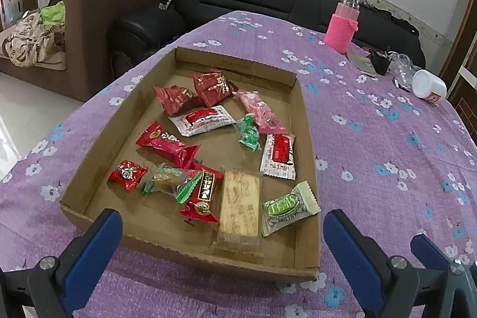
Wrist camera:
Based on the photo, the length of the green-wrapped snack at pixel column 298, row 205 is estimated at 0.052 meters.
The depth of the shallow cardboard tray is 0.188 meters.
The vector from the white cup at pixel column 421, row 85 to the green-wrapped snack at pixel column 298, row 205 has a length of 0.639 meters.
